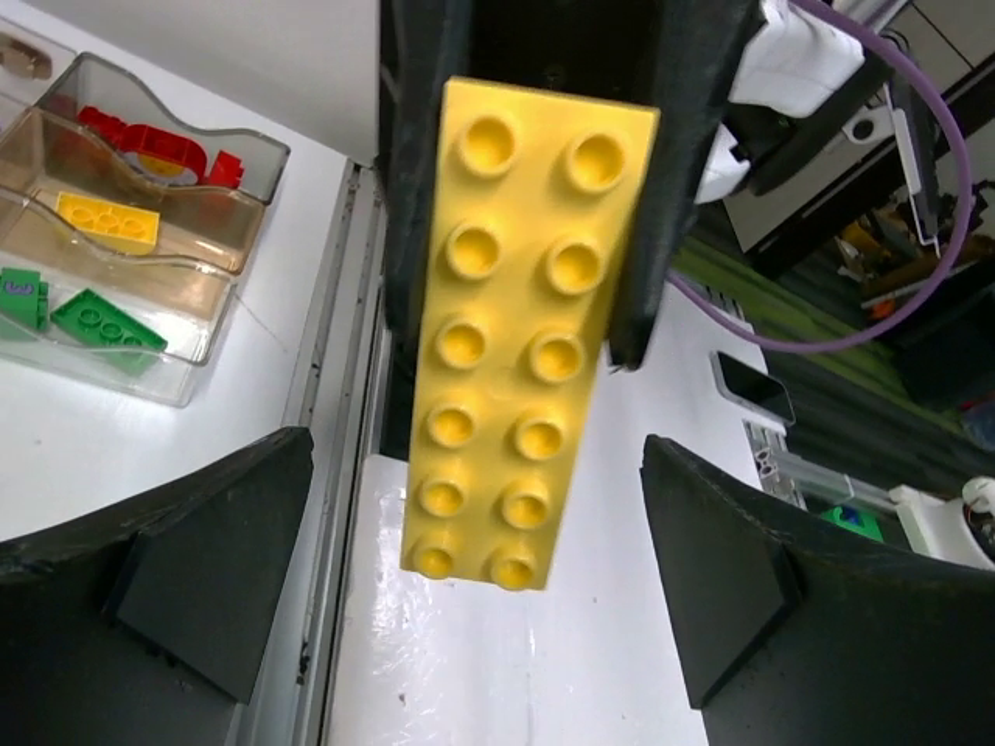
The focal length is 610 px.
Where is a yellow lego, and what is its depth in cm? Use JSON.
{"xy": [540, 171], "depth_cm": 9.3}
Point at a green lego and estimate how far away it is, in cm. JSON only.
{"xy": [87, 317], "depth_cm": 41.1}
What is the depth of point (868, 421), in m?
3.243
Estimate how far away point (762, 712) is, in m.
0.082
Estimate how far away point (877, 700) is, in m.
0.061
